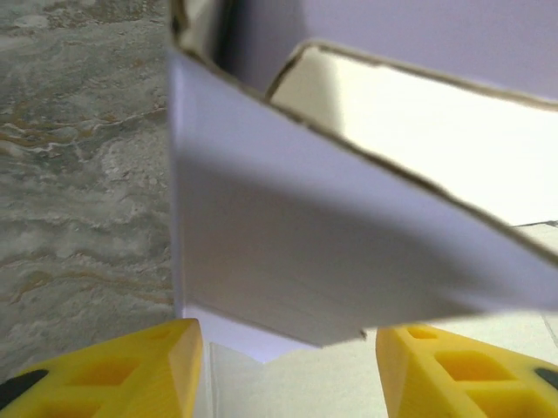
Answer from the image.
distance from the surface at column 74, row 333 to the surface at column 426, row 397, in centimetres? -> 12.8
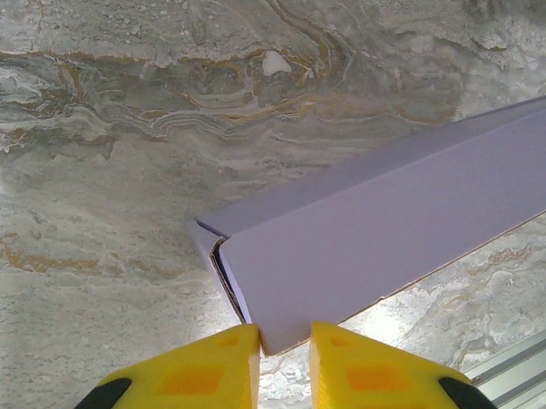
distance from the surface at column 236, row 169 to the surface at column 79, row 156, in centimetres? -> 10.1
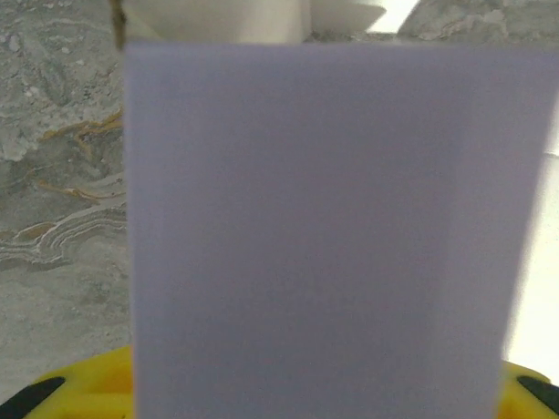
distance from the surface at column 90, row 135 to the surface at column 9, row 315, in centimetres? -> 9.2
